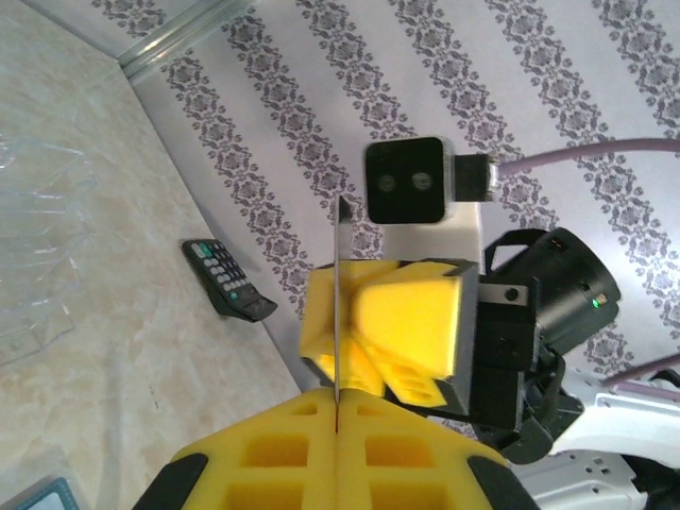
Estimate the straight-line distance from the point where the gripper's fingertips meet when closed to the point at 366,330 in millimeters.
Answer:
34

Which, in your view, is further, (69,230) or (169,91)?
(169,91)

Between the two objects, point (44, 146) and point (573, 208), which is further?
point (573, 208)

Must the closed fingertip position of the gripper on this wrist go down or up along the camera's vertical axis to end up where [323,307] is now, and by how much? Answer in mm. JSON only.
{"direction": "up", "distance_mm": 18}

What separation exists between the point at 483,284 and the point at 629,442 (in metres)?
0.262

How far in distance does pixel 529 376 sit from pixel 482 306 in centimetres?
10.5

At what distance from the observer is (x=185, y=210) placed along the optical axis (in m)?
0.625

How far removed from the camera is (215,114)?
74.7cm

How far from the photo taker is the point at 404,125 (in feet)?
2.319

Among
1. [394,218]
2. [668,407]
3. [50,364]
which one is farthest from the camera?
[668,407]

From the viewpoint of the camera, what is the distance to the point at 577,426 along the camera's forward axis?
31.1 centimetres

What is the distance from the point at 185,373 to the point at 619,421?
0.385 metres

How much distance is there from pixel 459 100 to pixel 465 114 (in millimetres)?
25

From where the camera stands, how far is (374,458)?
0.073 meters

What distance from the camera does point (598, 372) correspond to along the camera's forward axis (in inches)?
27.40

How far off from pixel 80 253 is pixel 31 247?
48 mm

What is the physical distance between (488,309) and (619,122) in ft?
2.177

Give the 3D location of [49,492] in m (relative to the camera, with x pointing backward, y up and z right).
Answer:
(-0.235, -0.133, -0.161)

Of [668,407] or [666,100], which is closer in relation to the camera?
[668,407]

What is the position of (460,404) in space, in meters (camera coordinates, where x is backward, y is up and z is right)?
(-0.144, -0.050, 0.044)

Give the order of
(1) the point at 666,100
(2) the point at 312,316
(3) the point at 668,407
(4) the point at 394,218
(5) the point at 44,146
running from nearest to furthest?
(2) the point at 312,316 → (4) the point at 394,218 → (3) the point at 668,407 → (5) the point at 44,146 → (1) the point at 666,100

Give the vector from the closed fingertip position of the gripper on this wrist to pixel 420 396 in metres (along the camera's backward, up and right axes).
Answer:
(-0.055, -0.015, 0.030)

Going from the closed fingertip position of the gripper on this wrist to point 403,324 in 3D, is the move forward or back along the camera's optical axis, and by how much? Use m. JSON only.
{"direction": "forward", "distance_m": 0.032}

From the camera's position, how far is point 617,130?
2.190 feet

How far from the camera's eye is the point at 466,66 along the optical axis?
2.256 feet

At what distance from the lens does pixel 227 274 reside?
594 millimetres

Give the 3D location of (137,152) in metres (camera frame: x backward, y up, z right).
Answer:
(-0.576, 0.147, -0.271)
